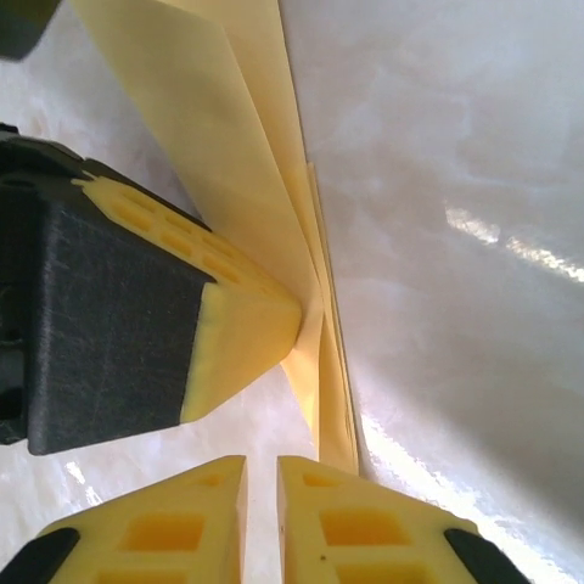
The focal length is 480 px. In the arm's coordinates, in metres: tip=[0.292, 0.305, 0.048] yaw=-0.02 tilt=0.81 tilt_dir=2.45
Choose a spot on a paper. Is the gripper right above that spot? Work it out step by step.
Paper: pixel (225, 134)
Where the gripper would land: (356, 436)
Offset right in the picture: about -0.042 m
Offset up in the picture: about 0.086 m
Picture right, in the arm's axes = (cos(yaw), sin(yaw)) = (cos(-0.02), sin(-0.02)) = (1.000, -0.020)
Picture up, in the arm's axes = (-sin(yaw), cos(yaw)) = (0.020, 1.000)
Move = offset right * picture right + offset up * picture up = -0.042 * (1.000, -0.020) + 0.086 * (0.020, 1.000) = (-0.040, 0.087) m
Target = tip + move = (0.292, 0.305) + (-0.040, 0.087) = (0.252, 0.392) m
Length of the move = sqrt((-0.040)^2 + 0.087^2) = 0.096 m
Lined up (within 0.02 m)? 0.096 >= 0.02, so no
